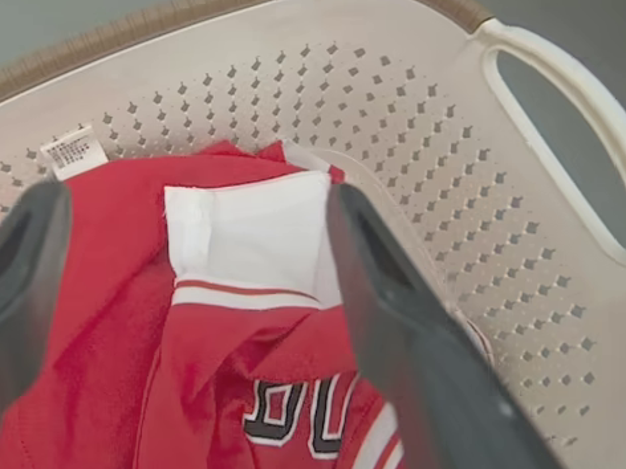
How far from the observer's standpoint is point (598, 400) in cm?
26.5

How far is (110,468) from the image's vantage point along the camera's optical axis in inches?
10.59

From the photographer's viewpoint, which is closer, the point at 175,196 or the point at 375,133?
the point at 175,196

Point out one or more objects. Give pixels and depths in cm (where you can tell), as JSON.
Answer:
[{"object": "white care tag", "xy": [73, 149], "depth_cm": 27.7}, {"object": "clothing", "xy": [139, 417]}, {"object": "basket", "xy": [269, 47], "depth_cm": 28.4}]

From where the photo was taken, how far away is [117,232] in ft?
0.927

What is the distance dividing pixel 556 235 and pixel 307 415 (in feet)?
0.420

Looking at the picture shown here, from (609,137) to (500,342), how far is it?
122 millimetres

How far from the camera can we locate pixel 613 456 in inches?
9.45

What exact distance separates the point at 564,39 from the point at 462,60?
0.661 ft

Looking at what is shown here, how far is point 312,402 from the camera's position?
0.937 feet

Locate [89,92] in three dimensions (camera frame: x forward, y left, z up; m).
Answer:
(0.252, 0.092, 0.059)

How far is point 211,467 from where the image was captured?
25.4 cm

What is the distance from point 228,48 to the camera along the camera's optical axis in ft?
0.899

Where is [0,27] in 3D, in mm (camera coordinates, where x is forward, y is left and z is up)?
(376, 199, 134)

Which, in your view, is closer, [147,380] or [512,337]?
[147,380]

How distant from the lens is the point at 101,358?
27.2cm

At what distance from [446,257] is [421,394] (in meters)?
0.278
